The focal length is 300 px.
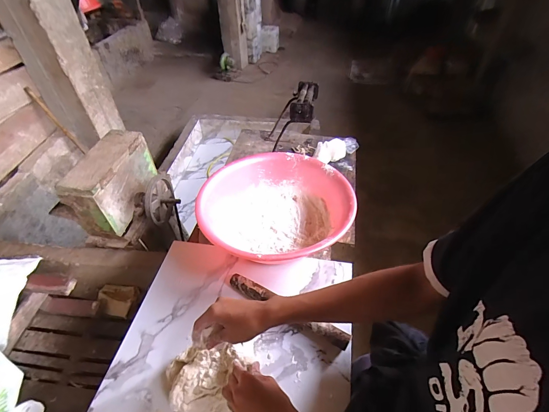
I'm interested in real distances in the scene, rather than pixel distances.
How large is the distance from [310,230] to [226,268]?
256 mm

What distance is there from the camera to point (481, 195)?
186.2cm

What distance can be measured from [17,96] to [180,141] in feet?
3.85

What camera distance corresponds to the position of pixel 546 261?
230 millimetres

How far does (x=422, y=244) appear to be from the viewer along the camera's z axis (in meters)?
1.93

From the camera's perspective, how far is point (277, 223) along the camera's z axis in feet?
2.86

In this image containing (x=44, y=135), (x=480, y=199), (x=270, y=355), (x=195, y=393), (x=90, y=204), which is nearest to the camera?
(x=195, y=393)

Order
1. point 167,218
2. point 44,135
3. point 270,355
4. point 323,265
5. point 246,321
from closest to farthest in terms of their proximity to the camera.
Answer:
1. point 246,321
2. point 270,355
3. point 323,265
4. point 167,218
5. point 44,135

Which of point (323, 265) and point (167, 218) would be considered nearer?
point (323, 265)

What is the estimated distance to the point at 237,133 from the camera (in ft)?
8.47

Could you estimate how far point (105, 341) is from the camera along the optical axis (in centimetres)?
104.9

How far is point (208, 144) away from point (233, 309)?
230.1 centimetres

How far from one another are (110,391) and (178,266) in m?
0.29

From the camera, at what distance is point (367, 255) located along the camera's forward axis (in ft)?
6.18

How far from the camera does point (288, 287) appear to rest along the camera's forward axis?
738 mm

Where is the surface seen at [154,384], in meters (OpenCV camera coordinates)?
(-0.243, 0.363, 0.602)

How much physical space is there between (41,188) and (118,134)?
30.34 inches

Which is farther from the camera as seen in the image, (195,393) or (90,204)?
(90,204)

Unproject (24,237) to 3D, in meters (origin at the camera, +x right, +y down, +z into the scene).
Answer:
(-1.224, 0.153, 1.450)

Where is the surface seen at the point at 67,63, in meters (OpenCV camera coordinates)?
(-1.062, -0.730, 1.521)

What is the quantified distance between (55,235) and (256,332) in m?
1.69

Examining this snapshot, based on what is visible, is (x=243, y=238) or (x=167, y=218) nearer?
(x=243, y=238)

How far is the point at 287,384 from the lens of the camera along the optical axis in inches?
23.25
